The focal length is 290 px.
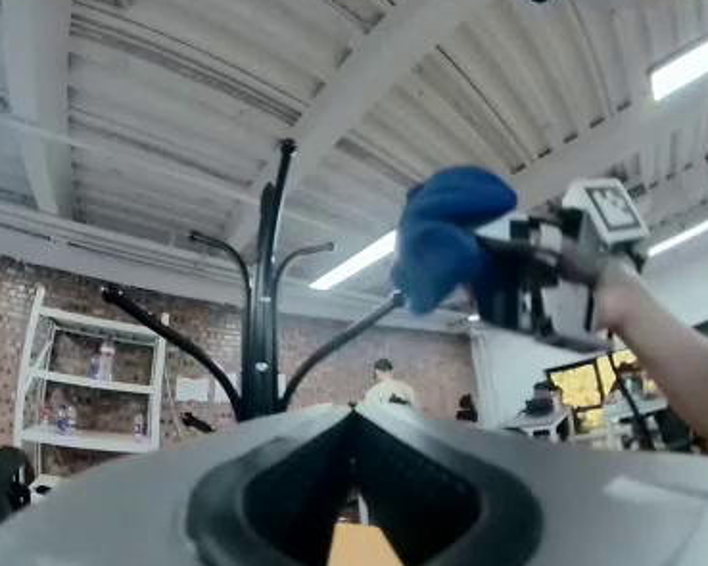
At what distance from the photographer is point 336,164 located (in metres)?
1.860

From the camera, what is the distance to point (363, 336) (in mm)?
3732

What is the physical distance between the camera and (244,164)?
1797mm

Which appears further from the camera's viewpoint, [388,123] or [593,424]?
[593,424]

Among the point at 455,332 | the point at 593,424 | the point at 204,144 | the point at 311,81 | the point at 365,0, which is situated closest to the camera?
the point at 365,0

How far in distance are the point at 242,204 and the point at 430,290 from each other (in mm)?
2178

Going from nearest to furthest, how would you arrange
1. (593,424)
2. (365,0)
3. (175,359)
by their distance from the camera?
(365,0)
(175,359)
(593,424)

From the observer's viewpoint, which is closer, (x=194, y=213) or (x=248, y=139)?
(x=248, y=139)

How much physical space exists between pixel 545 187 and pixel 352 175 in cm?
143.1

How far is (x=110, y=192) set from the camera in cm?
183.1

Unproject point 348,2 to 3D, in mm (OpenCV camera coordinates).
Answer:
(-13, -1208, 934)

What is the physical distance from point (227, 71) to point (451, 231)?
5.151ft

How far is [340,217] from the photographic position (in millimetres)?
2458

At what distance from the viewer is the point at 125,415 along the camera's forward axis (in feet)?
5.903

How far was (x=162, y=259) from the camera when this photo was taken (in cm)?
217.2

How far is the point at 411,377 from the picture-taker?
403.2 cm

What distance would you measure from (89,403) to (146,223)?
5.295 feet

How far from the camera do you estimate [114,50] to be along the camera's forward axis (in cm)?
90.1

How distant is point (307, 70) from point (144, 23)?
828 mm

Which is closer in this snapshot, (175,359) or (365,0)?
(365,0)

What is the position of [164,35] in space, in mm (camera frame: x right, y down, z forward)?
(-880, -1143, 916)

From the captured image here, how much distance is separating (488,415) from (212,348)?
4567mm

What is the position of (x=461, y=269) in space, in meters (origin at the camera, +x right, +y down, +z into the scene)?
(0.084, -0.010, 0.219)
